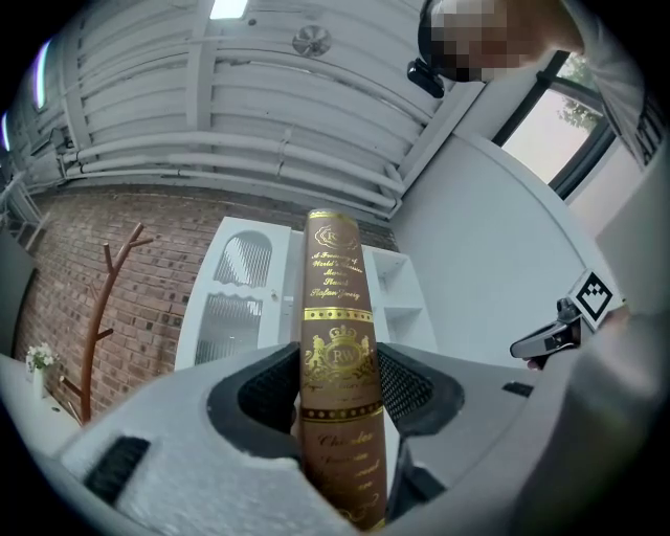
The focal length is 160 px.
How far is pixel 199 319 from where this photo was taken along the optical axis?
377mm

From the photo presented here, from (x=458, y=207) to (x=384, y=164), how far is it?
0.870 metres

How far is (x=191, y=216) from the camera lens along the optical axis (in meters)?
0.872

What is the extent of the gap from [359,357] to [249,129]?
1.693 metres

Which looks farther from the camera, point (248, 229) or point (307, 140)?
point (307, 140)

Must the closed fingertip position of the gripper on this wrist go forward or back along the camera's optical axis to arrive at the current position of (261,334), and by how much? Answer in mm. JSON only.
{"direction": "forward", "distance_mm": 317}

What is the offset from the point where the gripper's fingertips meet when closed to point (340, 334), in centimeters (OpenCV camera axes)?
(-0.4, -1.1, -1.7)

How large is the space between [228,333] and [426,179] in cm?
176.1

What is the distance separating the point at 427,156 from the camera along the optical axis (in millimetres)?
1114

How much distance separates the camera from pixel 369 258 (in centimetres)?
79.9

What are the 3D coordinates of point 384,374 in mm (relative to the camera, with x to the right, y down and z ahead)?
(32, 69, 87)

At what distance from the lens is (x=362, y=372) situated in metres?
0.085

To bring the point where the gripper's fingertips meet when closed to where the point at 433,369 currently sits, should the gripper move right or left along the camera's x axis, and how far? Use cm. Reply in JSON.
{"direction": "right", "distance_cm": 3.8}

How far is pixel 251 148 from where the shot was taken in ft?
2.766

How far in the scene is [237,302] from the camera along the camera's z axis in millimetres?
454

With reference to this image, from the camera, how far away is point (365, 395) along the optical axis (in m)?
0.079

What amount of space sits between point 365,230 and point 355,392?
1.476 metres

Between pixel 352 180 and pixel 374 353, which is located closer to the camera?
pixel 374 353

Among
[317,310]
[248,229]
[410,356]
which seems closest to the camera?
[410,356]

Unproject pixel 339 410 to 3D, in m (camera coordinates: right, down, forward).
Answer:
(0.003, 0.083, 0.071)

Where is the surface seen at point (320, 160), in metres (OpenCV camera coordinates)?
(-0.093, -0.738, 0.973)

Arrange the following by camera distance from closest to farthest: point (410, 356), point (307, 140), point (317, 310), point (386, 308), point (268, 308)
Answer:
point (410, 356) → point (317, 310) → point (268, 308) → point (386, 308) → point (307, 140)

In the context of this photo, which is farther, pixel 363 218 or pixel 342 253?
pixel 363 218

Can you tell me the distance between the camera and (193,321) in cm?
36.5

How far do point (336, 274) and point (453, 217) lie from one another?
1.274m

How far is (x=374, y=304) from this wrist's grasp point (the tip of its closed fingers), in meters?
0.589

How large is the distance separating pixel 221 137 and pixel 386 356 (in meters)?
1.377
